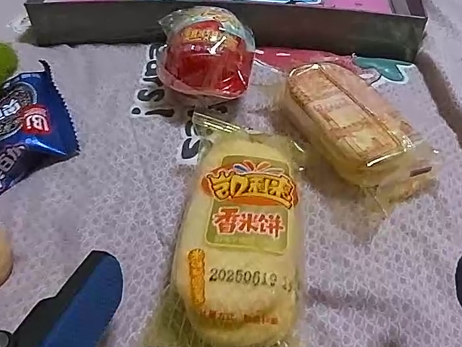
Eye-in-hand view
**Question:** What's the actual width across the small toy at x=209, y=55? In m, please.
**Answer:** It's about 0.049 m across.

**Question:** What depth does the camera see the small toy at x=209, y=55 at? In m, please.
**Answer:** The camera is 0.201 m from the small toy at x=209, y=55.

